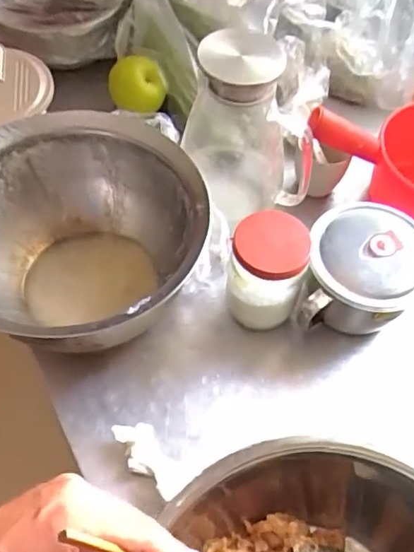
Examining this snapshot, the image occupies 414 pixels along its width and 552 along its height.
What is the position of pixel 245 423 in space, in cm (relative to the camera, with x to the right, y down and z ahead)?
(4.3, 16.7, 59.4)

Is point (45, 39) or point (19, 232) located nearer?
point (19, 232)

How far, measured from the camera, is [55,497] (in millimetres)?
325

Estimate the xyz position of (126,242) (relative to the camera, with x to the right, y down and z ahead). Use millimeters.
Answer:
(-105, -43, 722)

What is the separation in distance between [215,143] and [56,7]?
0.311 metres

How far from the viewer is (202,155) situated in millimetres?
754

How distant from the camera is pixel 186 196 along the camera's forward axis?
0.629 metres

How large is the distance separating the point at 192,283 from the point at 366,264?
0.214 meters

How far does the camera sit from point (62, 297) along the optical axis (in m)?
0.656

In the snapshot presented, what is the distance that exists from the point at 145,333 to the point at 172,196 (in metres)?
0.173

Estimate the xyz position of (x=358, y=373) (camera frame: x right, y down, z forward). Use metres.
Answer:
(0.187, 0.120, 0.648)

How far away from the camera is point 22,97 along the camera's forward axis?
2.433ft

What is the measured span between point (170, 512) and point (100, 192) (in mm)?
423

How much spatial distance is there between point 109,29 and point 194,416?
595 mm

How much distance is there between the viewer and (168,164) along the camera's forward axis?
2.104 feet

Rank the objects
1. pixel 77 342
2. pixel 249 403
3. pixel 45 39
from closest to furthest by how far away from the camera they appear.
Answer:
pixel 77 342, pixel 249 403, pixel 45 39

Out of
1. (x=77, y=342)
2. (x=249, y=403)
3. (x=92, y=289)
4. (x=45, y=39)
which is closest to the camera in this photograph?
(x=77, y=342)

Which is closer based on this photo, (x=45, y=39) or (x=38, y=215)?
(x=38, y=215)

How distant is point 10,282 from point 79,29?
40.3 cm

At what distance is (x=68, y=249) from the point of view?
27.81 inches

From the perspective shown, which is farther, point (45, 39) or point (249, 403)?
point (45, 39)

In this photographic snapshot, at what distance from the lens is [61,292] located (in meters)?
0.661

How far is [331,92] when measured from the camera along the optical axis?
34.80 inches
